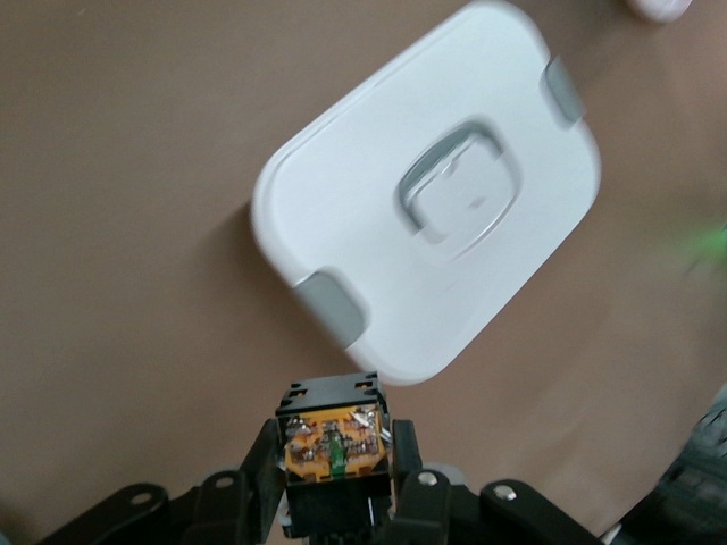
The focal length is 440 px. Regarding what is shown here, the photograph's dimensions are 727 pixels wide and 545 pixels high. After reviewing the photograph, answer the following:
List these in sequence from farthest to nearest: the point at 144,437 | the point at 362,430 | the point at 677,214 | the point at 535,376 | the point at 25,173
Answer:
1. the point at 677,214
2. the point at 535,376
3. the point at 144,437
4. the point at 25,173
5. the point at 362,430

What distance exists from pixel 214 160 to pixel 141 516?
0.413 meters

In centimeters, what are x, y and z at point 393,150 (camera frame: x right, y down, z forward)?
(2.3, -11.2, 38.7)

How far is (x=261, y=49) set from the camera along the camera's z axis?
47.2cm

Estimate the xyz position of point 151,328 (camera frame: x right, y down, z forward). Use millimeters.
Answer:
(-218, 52, 444)

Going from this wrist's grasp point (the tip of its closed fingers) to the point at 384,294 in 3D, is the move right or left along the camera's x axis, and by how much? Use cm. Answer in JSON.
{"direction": "right", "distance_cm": 2.6}

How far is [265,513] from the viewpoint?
13.0 centimetres

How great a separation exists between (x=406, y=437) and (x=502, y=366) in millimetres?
524

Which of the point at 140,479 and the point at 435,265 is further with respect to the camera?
the point at 140,479

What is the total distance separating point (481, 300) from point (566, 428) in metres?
0.392

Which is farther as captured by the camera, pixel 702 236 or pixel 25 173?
pixel 702 236

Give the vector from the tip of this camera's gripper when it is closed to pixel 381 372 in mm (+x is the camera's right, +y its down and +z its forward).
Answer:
(23, 22, 223)

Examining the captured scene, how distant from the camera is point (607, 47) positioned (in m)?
0.684

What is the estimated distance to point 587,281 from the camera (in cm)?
69.3

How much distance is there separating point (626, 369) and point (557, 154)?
0.450 meters

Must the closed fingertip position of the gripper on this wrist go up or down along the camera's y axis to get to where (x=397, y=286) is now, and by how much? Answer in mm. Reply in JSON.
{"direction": "up", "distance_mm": 54}

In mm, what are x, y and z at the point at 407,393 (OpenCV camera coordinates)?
(52, 150, 569)

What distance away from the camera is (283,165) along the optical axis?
1.119 ft

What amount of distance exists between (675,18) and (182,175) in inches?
32.46

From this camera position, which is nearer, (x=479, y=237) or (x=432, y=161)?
(x=432, y=161)

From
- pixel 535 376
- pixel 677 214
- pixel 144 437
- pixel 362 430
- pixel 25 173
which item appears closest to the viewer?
pixel 362 430

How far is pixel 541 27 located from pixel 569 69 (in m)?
0.076

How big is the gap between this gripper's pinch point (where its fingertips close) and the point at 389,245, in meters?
0.242

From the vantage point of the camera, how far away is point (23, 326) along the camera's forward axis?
1.314ft

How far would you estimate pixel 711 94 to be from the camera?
0.797 metres

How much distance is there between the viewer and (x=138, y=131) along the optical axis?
429mm

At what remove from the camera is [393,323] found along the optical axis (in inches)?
15.39
